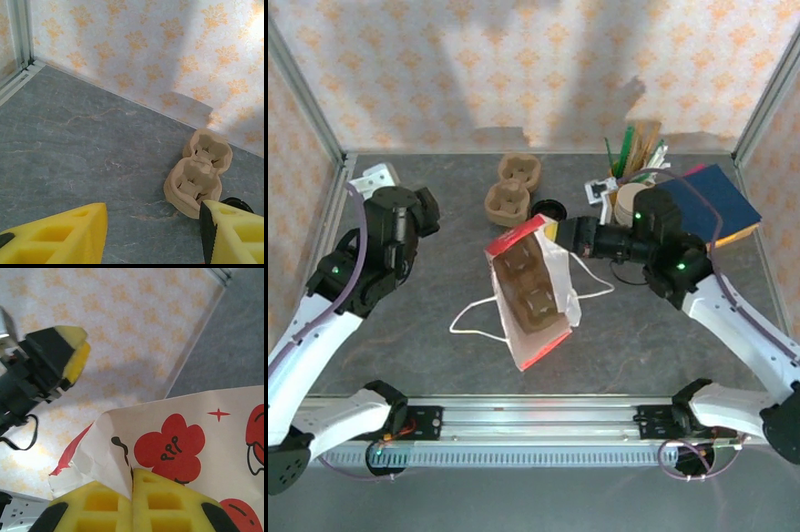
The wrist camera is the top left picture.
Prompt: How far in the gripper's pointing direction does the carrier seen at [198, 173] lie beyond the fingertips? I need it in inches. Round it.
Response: The axial distance from the jaws to the carrier seen at [198, 173] is 12 inches.

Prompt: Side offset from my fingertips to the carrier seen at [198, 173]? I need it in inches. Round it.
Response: I need to move sideways to line up with the carrier seen at [198, 173], and the move is 4 inches to the right.

